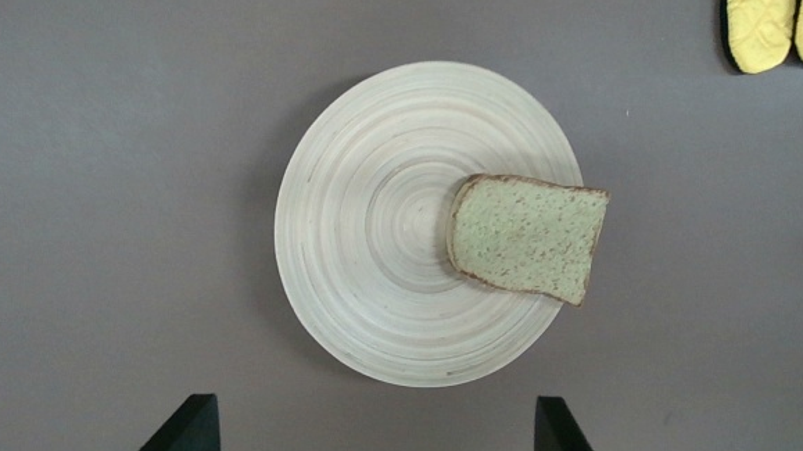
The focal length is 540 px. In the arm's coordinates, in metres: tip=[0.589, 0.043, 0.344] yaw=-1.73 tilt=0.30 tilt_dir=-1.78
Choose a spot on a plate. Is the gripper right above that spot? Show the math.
Plate: at (379, 233)
Where the gripper would land: (291, 264)
Gap right in the image ≈ 0.084 m
Gap up in the image ≈ 0.021 m
Image right, in the arm's axes = (cos(yaw), sin(yaw)) = (cos(-1.73), sin(-1.73)) = (-0.159, -0.987)
Image up, in the arm's axes = (-sin(yaw), cos(yaw)) = (0.987, -0.159)
Move = gap right × image right + gap up × image up = 0.084 × (-0.159, -0.987) + 0.021 × (0.987, -0.159) = (0.007, -0.086) m
Target = tip + move = (0.589, 0.043) + (0.007, -0.086) = (0.596, -0.043) m
Length of the move = √(0.007² + (-0.086)²) = 0.086 m
Lined up (within 0.02 m)? 0.086 ≥ 0.02, so no
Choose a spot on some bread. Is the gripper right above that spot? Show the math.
Bread: at (529, 236)
Where the gripper would land: (291, 264)
Gap right in the image ≈ 0.221 m
Gap up in the image ≈ 0.014 m
Image right, in the arm's axes = (cos(yaw), sin(yaw)) = (cos(-1.73), sin(-1.73)) = (-0.159, -0.987)
Image up, in the arm's axes = (-sin(yaw), cos(yaw)) = (0.987, -0.159)
Move = gap right × image right + gap up × image up = 0.221 × (-0.159, -0.987) + 0.014 × (0.987, -0.159) = (-0.021, -0.220) m
Target = tip + move = (0.589, 0.043) + (-0.021, -0.220) = (0.568, -0.177) m
Length of the move = √((-0.021)² + (-0.220)²) = 0.221 m
Lined up (within 0.02 m)? 0.221 ≥ 0.02, so no
